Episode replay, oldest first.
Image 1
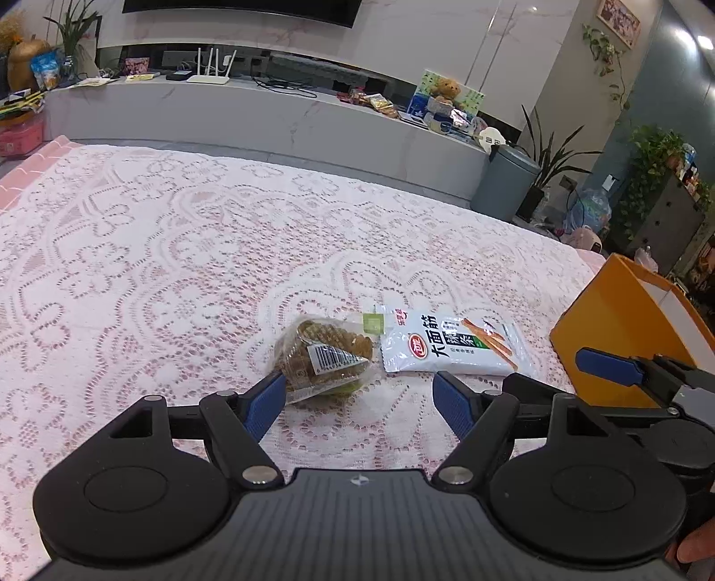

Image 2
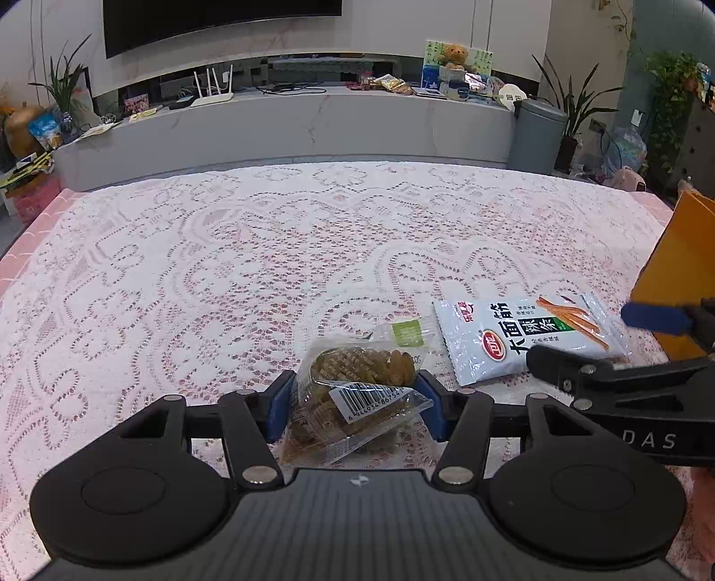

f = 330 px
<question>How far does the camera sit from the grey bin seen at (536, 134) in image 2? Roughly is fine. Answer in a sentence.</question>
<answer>The z-distance from the camera to the grey bin seen at (536, 134) in image 2 is 128 centimeters.</answer>
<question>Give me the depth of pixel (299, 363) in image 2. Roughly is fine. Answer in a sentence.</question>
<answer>The estimated depth of pixel (299, 363) in image 2 from the camera is 18 centimeters.</answer>
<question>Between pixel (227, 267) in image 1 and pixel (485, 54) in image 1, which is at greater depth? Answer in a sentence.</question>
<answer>Of pixel (227, 267) in image 1 and pixel (485, 54) in image 1, the one with the larger depth is pixel (485, 54) in image 1.</answer>
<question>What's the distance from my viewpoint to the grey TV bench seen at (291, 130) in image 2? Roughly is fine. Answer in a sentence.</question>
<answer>The grey TV bench seen at (291, 130) in image 2 lies at roughly 136 centimeters from the camera.</answer>
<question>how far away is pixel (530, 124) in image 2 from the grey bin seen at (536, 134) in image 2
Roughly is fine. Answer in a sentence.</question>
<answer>The 3D distance between the grey bin seen at (536, 134) in image 2 and pixel (530, 124) in image 2 comes to 6 centimeters.</answer>
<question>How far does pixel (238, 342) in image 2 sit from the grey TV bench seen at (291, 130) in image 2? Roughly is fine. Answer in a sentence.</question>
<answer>As the crow flies, the grey TV bench seen at (291, 130) in image 2 to pixel (238, 342) in image 2 is 144 centimeters.</answer>
